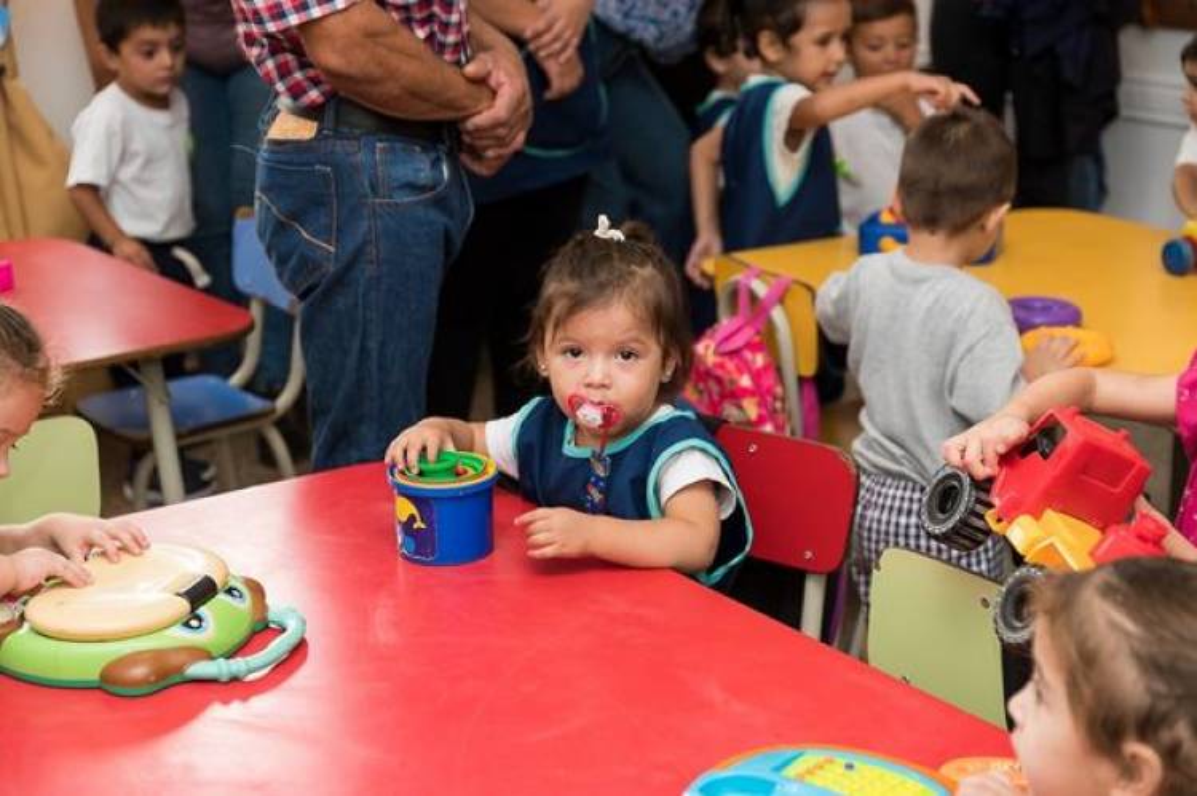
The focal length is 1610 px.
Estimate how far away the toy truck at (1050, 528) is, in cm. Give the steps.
Edges: (946, 545), (1121, 431)
True size ≈ 19.6 cm
Size in pixels = sqrt((1121 - 946)^2 + (545 - 431)^2) = 209 px
Depth = focal length * true size / size in pixels = 1610 * 19.6 / 209 = 151.0 cm
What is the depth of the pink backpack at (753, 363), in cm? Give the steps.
Edges: (752, 267), (752, 429)
True size ≈ 29.5 cm
Size in pixels = 429 - 267 = 162 px
Depth = focal length * true size / size in pixels = 1610 * 29.5 / 162 = 293.2 cm
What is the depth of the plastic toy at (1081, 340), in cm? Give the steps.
Edges: (1023, 334), (1113, 359)
True size ≈ 15.3 cm
Size in pixels = sqrt((1113 - 1023)^2 + (359 - 334)^2) = 93 px
Depth = focal length * true size / size in pixels = 1610 * 15.3 / 93 = 264.9 cm
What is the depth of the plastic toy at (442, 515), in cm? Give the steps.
Edges: (445, 450), (445, 566)
True size ≈ 13.0 cm
Size in pixels = 566 - 450 = 116 px
Depth = focal length * true size / size in pixels = 1610 * 13.0 / 116 = 180.4 cm
